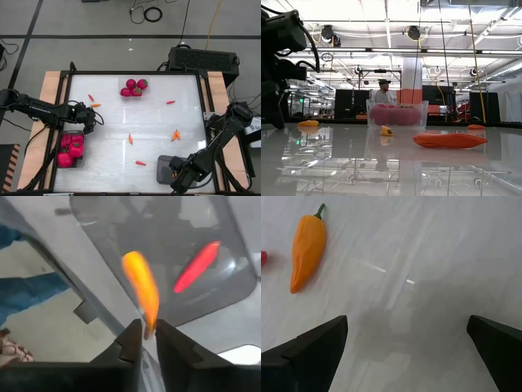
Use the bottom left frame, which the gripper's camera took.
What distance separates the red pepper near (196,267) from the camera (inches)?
6.7 in
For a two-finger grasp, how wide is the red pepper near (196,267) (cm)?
1.6 cm
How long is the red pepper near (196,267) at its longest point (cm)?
6.2 cm
